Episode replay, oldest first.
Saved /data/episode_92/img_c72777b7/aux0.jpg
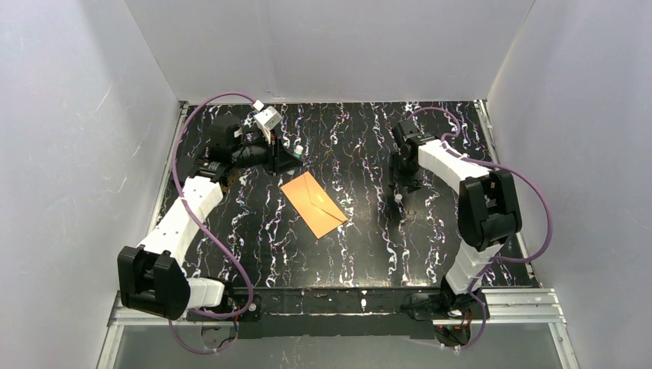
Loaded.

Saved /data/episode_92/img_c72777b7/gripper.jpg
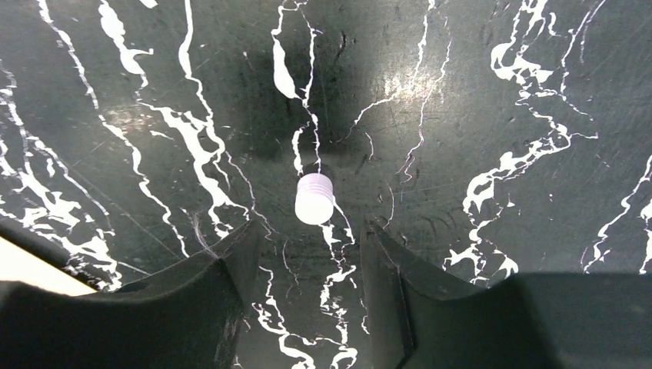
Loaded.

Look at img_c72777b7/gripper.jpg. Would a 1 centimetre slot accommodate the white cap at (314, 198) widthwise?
Nope
